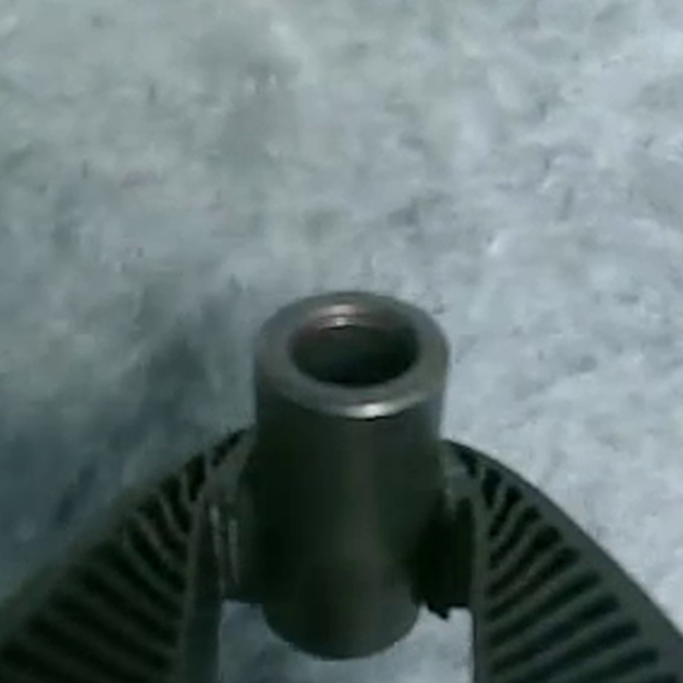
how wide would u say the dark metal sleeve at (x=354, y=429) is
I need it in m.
0.022
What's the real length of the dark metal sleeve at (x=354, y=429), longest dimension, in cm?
4.1
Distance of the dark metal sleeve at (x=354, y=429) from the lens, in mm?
105
